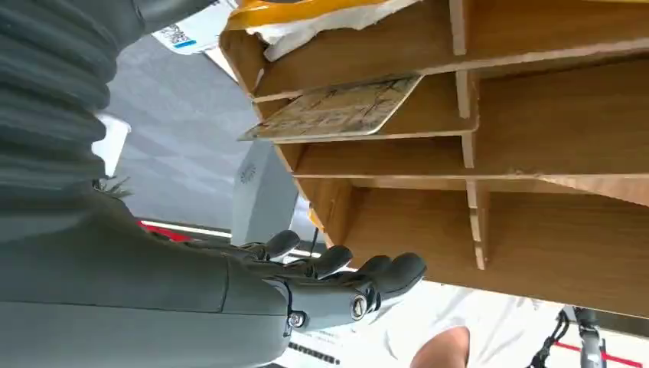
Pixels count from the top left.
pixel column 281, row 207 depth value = 137.1 centimeters
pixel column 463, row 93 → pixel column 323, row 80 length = 5.8 centimeters
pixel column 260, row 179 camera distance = 130.5 centimeters
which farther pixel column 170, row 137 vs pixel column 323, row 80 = pixel column 170, row 137
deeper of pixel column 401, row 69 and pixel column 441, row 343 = pixel column 441, row 343
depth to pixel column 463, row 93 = 12.4 centimeters
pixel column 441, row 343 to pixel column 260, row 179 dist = 86.5 centimeters
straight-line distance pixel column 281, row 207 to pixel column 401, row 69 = 126.9 centimeters
